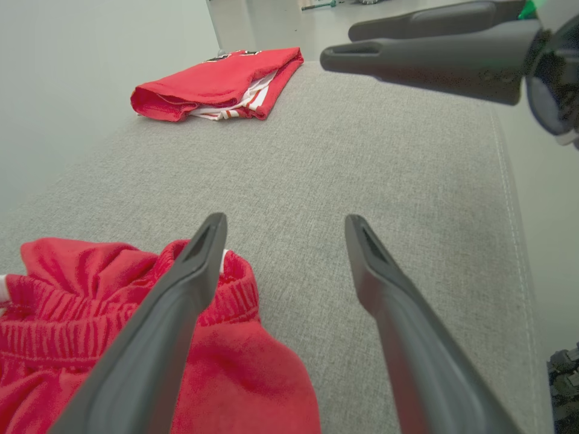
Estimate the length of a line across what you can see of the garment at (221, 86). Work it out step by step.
Actual size ≈ 19.4 cm
Edge pixels: (134, 91), (285, 83)
Size in pixels = √((285 - 134)² + (91 - 83)²) = 151 px
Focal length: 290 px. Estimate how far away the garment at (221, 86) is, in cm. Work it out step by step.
Depth = focal length × actual size / size in pixels = 290 × 19.4 / 151 = 37.3 cm
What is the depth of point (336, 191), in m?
0.231
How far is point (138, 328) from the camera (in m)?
0.062
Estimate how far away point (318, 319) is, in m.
0.162
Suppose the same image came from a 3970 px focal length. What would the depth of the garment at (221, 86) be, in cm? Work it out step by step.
Depth = focal length × actual size / size in pixels = 3970 × 19.4 / 151 = 510.1 cm
